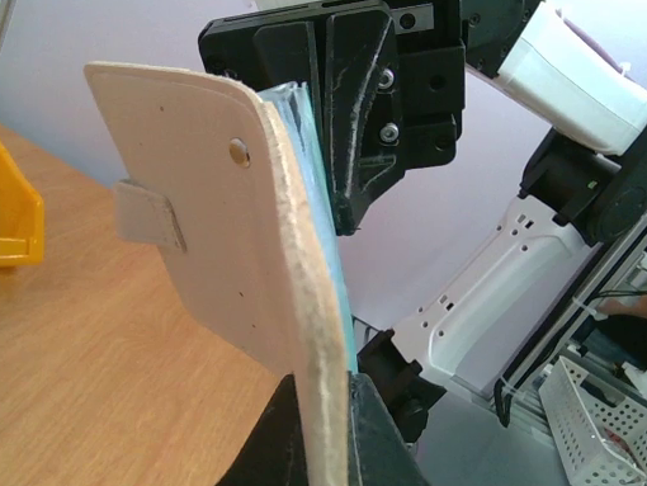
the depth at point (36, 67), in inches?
31.0 inches

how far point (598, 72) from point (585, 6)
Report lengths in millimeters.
398 millimeters

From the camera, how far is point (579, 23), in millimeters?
658 millimeters

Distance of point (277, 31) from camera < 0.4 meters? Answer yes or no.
yes

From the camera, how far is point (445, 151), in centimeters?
20.1 centimeters

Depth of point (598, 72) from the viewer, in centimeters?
34.2 centimeters

